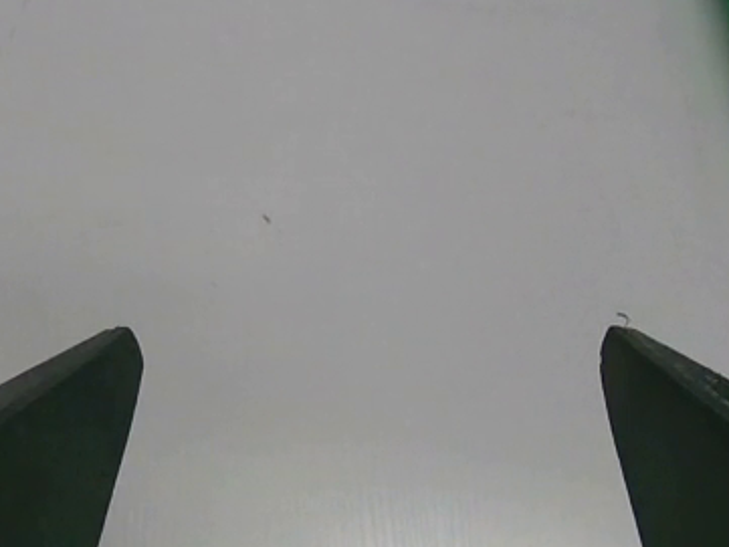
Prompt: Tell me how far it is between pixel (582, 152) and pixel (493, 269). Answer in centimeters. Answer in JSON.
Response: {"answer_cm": 11.1}

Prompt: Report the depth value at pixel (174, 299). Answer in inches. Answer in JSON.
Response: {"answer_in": 17.1}

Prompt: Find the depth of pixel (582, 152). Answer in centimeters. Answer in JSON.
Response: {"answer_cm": 52.3}

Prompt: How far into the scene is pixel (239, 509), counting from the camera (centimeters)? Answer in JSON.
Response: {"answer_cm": 40.2}

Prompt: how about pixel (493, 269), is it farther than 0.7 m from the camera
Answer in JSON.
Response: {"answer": false}

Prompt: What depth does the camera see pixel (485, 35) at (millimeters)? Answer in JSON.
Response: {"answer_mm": 544}

